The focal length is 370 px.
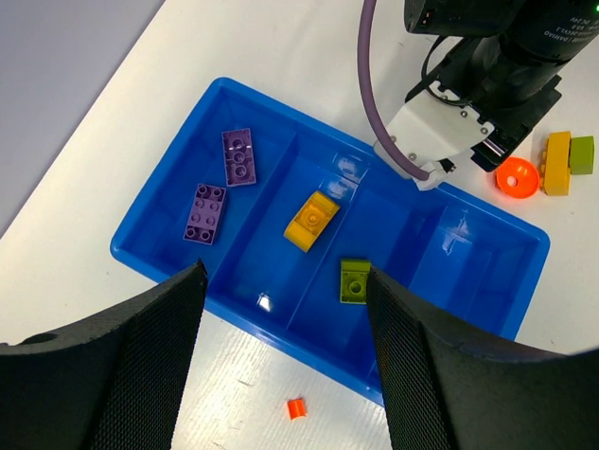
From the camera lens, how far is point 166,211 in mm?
376

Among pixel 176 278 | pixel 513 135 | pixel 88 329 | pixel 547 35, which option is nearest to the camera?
pixel 88 329

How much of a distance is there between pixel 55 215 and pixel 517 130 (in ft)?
1.541

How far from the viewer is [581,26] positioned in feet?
0.670

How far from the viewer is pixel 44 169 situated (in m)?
0.428

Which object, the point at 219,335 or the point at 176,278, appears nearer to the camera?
the point at 176,278

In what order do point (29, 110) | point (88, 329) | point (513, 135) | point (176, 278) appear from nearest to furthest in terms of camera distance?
point (88, 329), point (176, 278), point (513, 135), point (29, 110)

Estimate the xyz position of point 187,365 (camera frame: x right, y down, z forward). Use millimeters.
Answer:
(-39, 49, 129)

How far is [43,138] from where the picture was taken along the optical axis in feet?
1.333

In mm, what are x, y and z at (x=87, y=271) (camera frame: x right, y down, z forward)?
(-233, 51, 404)

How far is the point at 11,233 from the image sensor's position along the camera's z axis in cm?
41.2

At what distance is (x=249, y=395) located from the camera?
0.377 meters

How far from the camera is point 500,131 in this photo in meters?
0.284

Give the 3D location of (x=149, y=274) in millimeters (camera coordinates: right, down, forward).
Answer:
(-130, 43, 320)

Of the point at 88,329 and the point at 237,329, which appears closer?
the point at 88,329

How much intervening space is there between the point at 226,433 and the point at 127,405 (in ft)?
1.093

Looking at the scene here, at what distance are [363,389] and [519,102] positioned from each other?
0.828ft

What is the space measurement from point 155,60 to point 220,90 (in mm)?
161

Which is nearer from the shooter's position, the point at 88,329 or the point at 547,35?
the point at 88,329

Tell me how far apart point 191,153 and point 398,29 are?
0.308 metres

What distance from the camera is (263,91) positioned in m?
0.449

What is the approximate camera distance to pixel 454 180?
42.6cm

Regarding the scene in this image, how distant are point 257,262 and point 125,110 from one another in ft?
0.811
